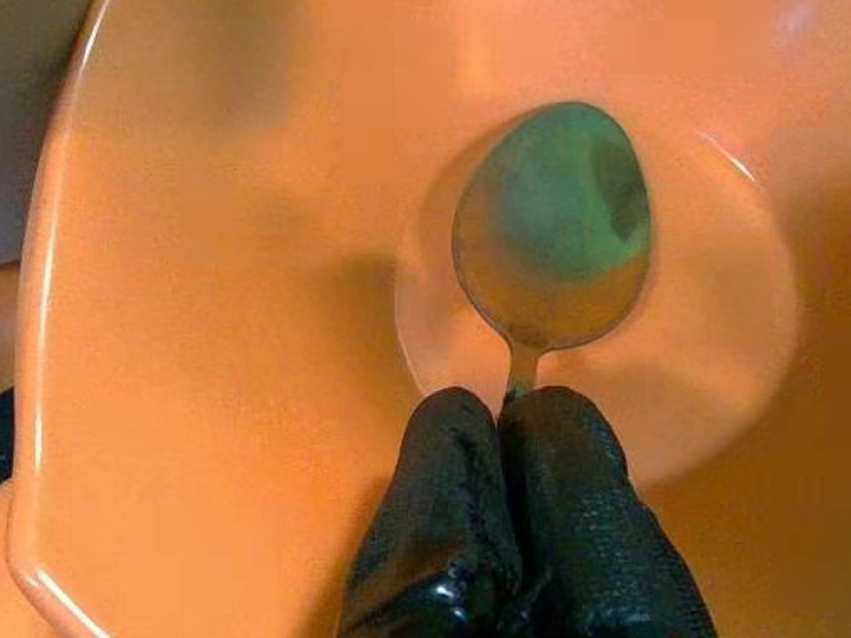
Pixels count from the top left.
Measure the width of the metal spoon at pixel x=558, y=227 from the image. -> 43 mm
